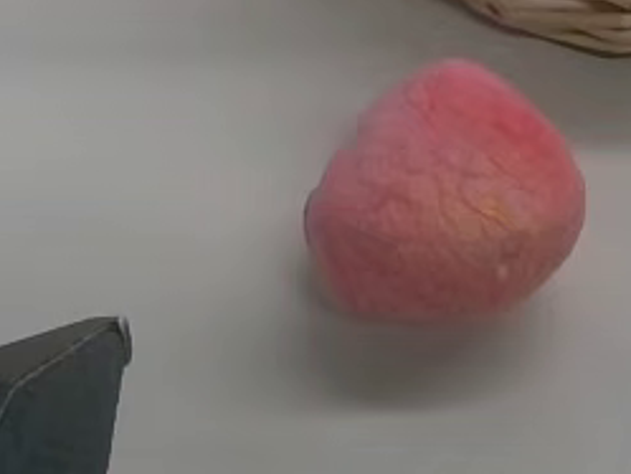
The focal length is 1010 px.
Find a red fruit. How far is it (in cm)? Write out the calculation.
Location: (444, 209)
Endpoints: (344, 308), (539, 113)
Size in pixels = √((539 - 344)² + (308 - 113)²) = 276 px
Actual size ≈ 5.9 cm
Distance = focal length × actual size / size in pixels = 1010 × 5.9 / 276 = 21.6 cm
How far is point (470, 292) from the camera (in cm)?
20.3
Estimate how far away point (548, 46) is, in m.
0.297
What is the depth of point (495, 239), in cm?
20.0
